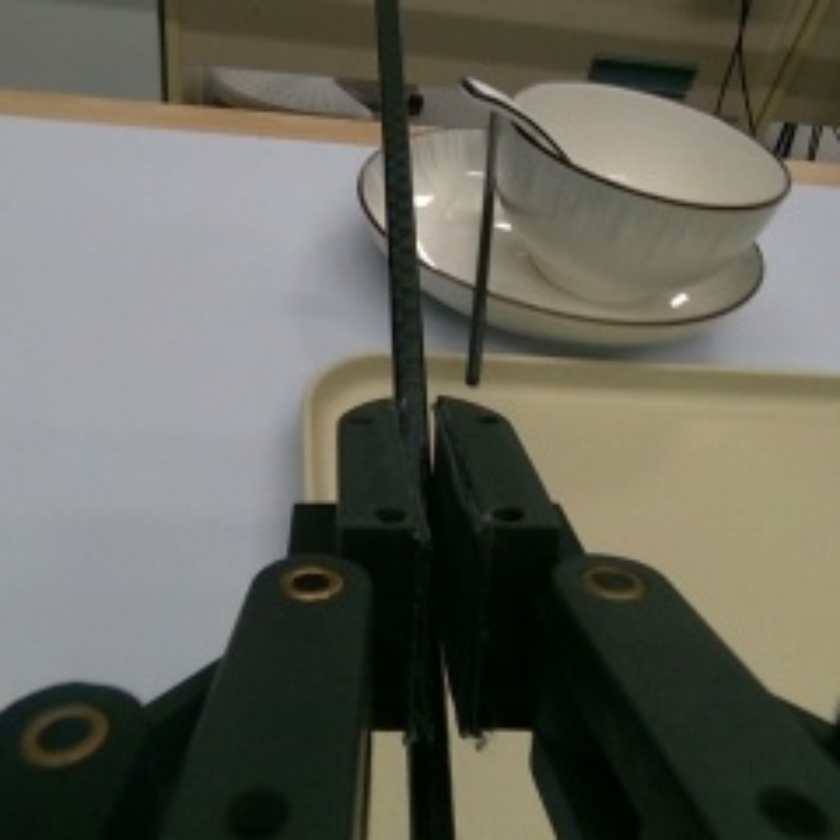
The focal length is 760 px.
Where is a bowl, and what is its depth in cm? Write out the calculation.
Location: (642, 215)
Edge pixels: (497, 157), (753, 242)
Apparent size = sqrt((753 - 497)**2 + (242 - 157)**2) = 270 px
Physical size ~ 10.1 cm
Distance from the camera = focal length * physical size / apparent size = 760 * 10.1 / 270 = 28.4 cm
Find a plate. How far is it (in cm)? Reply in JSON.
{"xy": [533, 309], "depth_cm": 27.4}
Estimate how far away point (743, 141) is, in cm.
32.5
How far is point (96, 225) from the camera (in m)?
0.347
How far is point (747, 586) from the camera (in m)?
0.228
